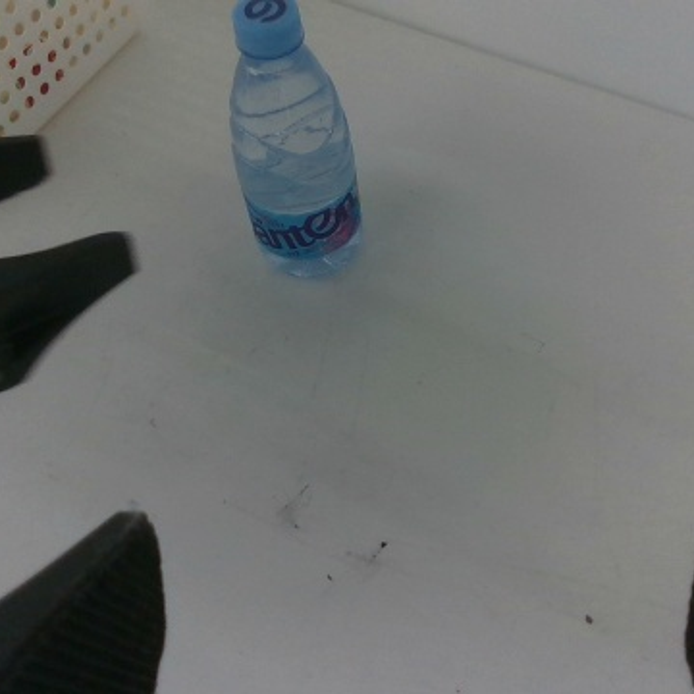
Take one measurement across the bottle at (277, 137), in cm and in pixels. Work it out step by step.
Actual size: about 6.3 cm
Endpoints: (233, 143), (349, 128)
Size in the image = sqrt((349 - 233)^2 + (143 - 128)^2) = 117 px
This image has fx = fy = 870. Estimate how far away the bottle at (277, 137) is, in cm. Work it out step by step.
Distance = focal length * actual size / size in the image = 870 * 6.3 / 117 = 46.8 cm
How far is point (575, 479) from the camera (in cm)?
44.6
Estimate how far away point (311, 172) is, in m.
0.462
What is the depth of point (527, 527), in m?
0.431
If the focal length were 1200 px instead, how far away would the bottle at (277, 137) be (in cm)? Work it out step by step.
Distance = focal length * actual size / size in the image = 1200 * 6.3 / 117 = 64.6 cm
